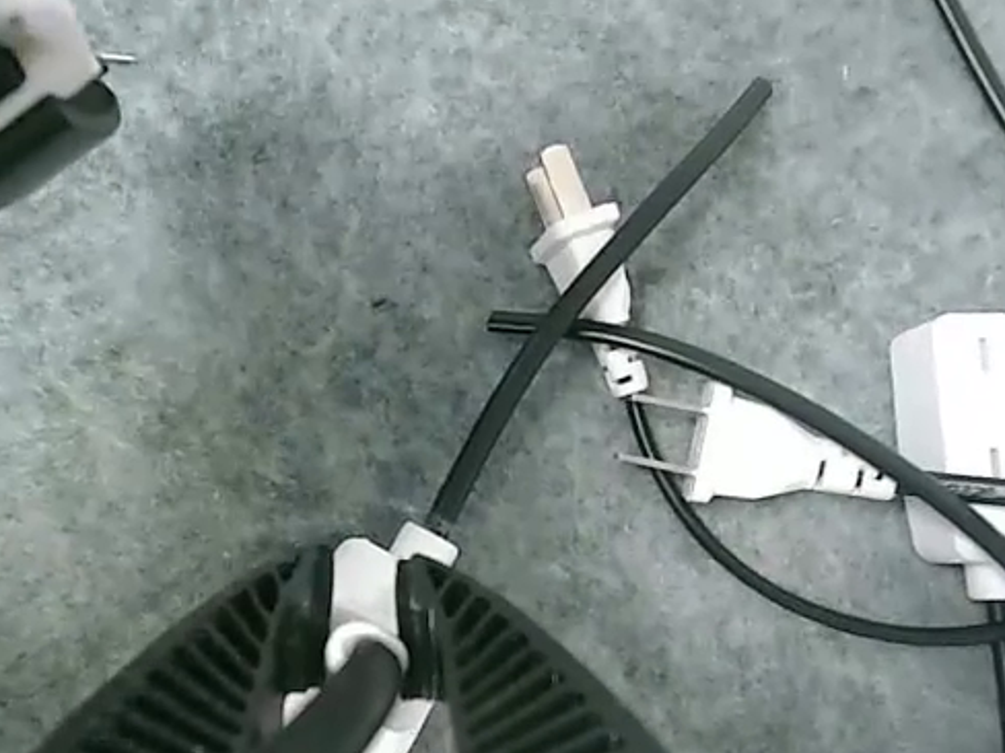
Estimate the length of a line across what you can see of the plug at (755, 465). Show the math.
Physical size ≈ 2.0 cm
Edges: (740, 499), (780, 413)
Apparent size = √((780 - 740)² + (499 - 413)²) = 95 px
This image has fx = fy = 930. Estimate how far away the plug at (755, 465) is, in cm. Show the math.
Depth = focal length × physical size / apparent size = 930 × 2.0 / 95 = 19.6 cm
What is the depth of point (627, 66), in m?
0.221
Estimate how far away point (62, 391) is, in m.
0.194
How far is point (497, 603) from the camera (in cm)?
11.7
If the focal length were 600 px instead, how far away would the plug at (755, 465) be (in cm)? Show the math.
Depth = focal length × physical size / apparent size = 600 × 2.0 / 95 = 12.6 cm
